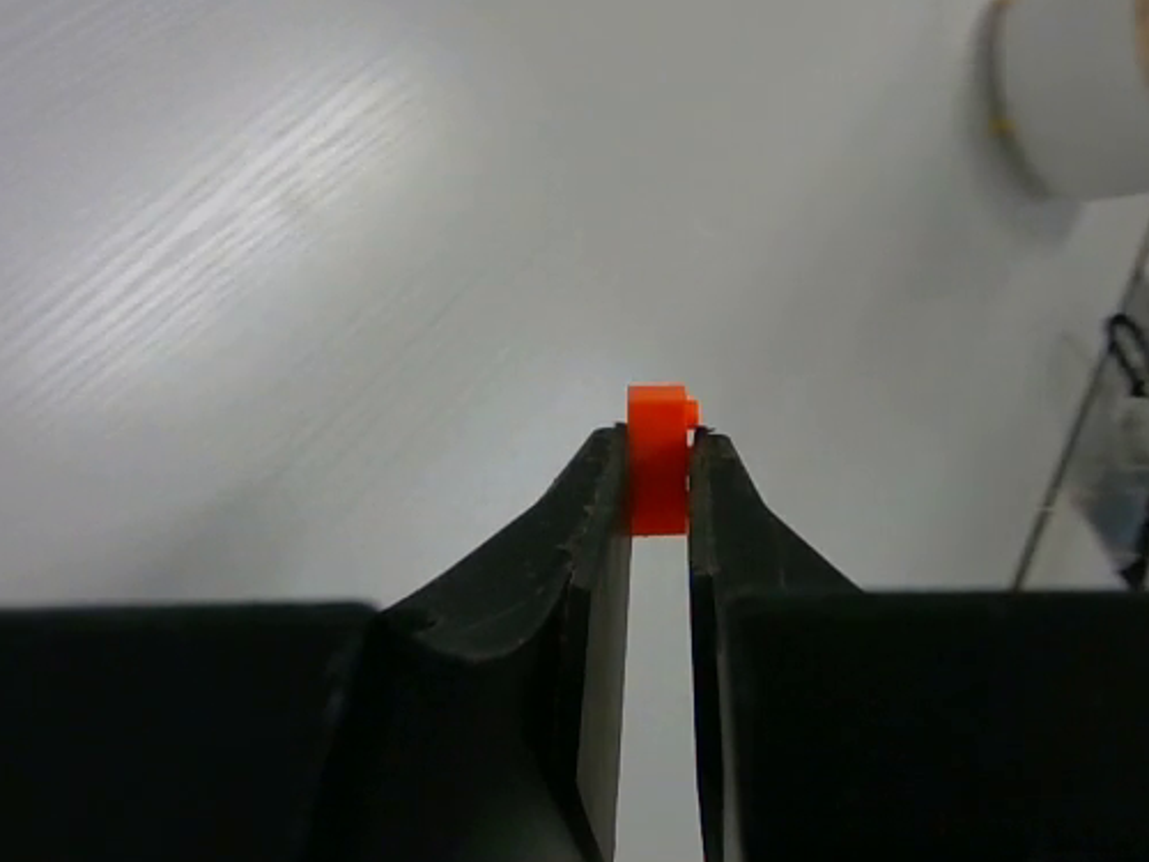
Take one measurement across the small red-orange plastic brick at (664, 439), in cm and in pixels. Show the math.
Physical size ≈ 2.4 cm
Endpoints: (664, 385), (664, 534)
Apparent size = 534 − 385 = 149 px
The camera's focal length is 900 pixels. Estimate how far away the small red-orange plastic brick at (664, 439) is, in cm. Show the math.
Depth = focal length × physical size ÷ apparent size = 900 × 2.4 ÷ 149 = 14.5 cm
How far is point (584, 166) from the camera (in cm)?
34.5
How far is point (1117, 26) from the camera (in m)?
0.472
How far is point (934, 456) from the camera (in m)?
0.478
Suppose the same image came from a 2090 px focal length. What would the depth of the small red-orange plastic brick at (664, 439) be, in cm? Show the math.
Depth = focal length × physical size ÷ apparent size = 2090 × 2.4 ÷ 149 = 33.7 cm
